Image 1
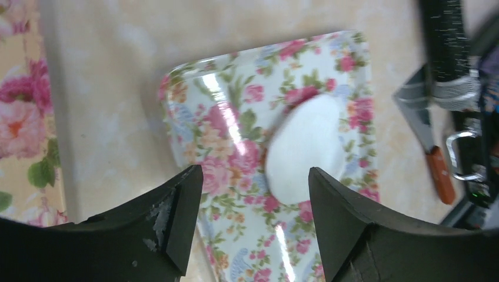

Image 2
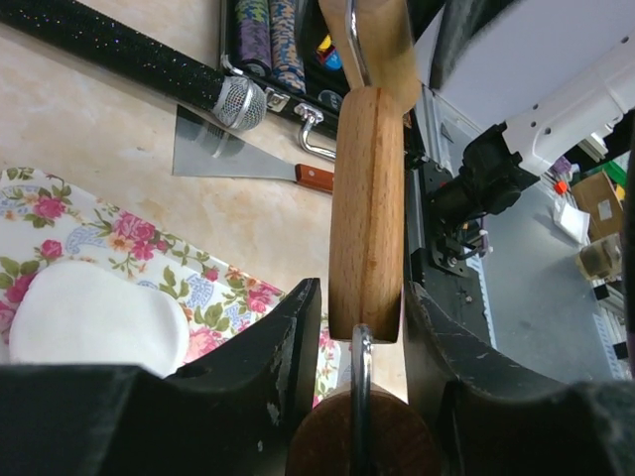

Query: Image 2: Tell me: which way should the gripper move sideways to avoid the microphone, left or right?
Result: right
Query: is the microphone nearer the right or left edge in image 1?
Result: right
